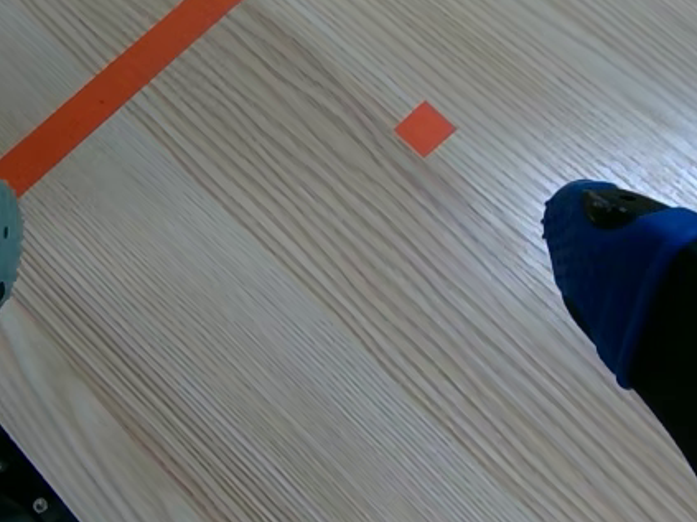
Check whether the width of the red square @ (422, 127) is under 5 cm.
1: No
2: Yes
2
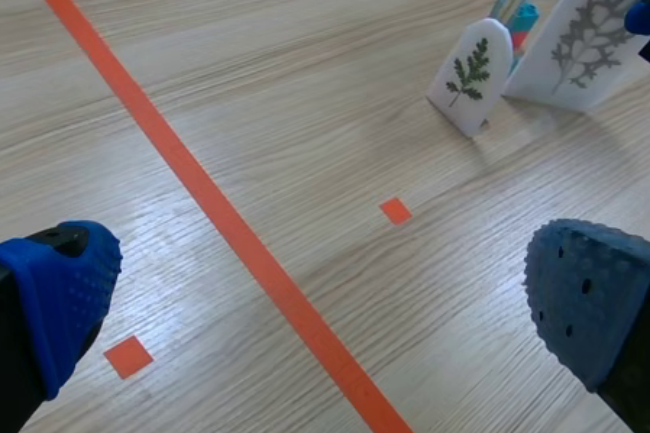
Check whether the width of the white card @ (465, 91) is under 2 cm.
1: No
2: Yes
1
